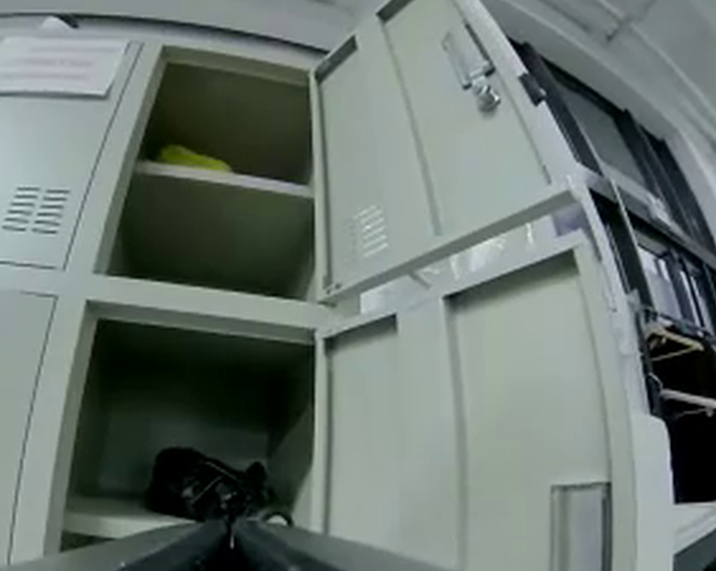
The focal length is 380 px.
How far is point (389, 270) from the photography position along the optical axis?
37.0 centimetres

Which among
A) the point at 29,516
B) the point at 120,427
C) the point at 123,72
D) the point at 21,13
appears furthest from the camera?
the point at 21,13

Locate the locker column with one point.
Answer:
[201, 351]

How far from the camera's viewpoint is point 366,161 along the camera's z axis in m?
0.47

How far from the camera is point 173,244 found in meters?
0.59

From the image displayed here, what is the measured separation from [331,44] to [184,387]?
55.97 inches

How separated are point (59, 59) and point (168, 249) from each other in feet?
1.18

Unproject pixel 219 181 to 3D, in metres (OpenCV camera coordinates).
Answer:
(-0.183, -0.149, 0.501)

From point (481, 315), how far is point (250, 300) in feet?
0.72

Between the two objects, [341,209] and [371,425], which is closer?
[371,425]

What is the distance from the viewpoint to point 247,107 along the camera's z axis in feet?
2.11

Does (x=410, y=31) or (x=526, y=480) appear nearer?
(x=526, y=480)

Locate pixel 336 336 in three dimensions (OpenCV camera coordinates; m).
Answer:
(-0.021, 0.052, 0.394)

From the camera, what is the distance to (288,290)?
711 mm

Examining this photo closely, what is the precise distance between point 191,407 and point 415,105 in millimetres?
623

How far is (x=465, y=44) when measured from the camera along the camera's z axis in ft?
1.33

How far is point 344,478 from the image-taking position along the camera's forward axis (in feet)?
1.09

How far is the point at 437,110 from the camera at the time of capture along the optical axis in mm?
410
